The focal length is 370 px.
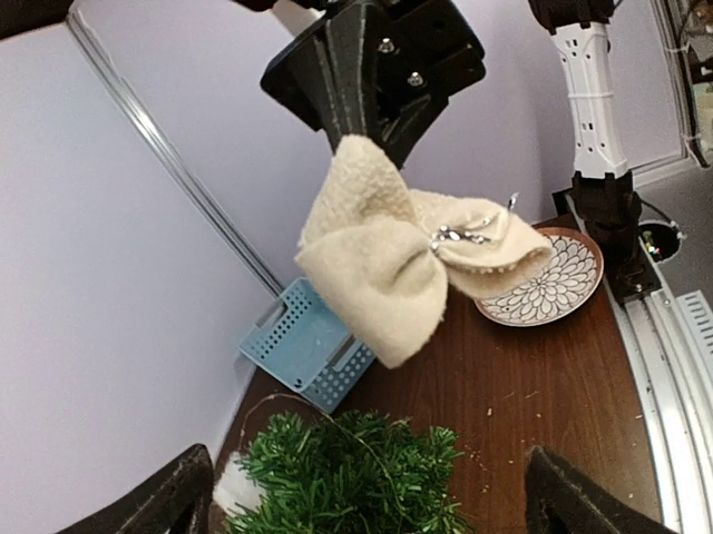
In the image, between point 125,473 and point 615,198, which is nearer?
point 615,198

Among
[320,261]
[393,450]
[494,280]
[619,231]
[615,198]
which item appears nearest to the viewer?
[320,261]

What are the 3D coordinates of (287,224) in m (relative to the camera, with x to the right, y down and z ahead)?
(-0.183, -0.128, 0.855)

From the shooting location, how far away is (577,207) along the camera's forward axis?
43.9cm

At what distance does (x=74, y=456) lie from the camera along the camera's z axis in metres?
0.434

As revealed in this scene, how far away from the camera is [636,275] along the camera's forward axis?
428 millimetres

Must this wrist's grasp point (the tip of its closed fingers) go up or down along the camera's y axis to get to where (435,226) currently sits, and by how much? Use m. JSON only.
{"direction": "up", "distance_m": 0.071}

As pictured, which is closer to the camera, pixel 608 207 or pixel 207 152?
pixel 608 207

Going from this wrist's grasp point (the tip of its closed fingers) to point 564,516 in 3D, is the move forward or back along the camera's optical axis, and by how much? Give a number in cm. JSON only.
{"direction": "back", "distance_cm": 2.5}

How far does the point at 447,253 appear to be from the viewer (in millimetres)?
119

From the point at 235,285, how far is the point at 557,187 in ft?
2.459

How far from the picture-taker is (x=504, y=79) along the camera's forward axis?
0.560 m

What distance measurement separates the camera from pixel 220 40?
1.962ft

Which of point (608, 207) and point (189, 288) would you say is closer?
point (608, 207)

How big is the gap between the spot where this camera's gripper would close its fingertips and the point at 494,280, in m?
0.073

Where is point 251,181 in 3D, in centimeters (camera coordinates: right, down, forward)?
(-26.0, -21.9, 80.0)

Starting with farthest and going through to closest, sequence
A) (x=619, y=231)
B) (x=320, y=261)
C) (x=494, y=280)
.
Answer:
(x=619, y=231)
(x=494, y=280)
(x=320, y=261)

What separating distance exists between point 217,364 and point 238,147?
1.551ft

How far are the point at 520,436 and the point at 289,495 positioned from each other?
0.304 metres

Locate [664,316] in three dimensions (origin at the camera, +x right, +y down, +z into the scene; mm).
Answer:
(375, 47, 367)

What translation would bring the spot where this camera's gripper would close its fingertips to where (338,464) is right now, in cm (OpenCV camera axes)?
(-1.8, 5.7, 11.0)

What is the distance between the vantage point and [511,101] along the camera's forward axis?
1.907ft

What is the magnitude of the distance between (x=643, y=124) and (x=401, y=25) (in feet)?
2.236

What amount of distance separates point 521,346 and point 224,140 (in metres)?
0.709

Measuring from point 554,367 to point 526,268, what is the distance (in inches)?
14.58

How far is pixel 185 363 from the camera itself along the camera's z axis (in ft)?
2.254

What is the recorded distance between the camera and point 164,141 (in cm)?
75.9
